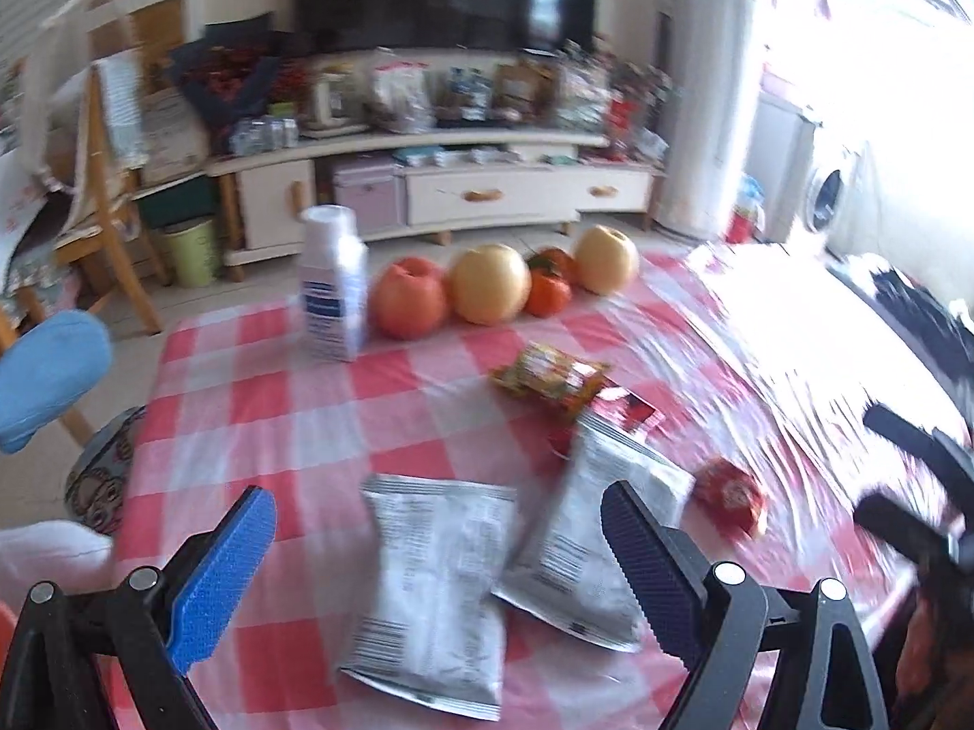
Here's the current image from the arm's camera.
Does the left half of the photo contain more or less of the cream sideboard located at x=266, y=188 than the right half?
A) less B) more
B)
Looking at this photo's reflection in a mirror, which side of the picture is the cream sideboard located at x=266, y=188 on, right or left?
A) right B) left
A)
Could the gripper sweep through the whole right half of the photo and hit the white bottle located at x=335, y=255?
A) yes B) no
B)
